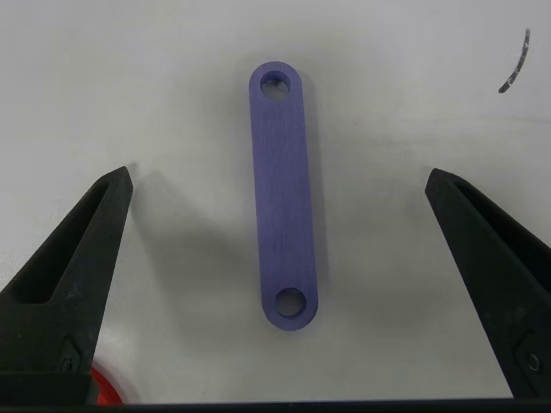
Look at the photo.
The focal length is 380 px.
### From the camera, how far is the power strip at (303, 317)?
no power strip in view

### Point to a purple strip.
(284, 196)

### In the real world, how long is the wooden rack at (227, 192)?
wooden rack not visible

